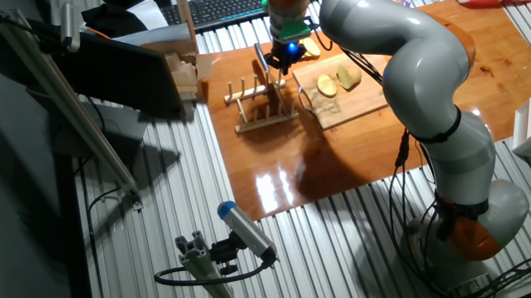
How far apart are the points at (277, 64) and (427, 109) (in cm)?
57.4
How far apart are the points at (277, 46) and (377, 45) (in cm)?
36.2
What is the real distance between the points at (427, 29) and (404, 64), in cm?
10.2
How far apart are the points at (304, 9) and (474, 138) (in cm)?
49.8
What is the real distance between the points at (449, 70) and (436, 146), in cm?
16.0
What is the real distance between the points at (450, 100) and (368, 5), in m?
0.25
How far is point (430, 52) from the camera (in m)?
0.83
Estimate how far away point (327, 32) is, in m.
0.95
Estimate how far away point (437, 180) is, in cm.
97.2
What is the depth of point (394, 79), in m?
0.84
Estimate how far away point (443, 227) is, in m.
0.98
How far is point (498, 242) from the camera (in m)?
0.95
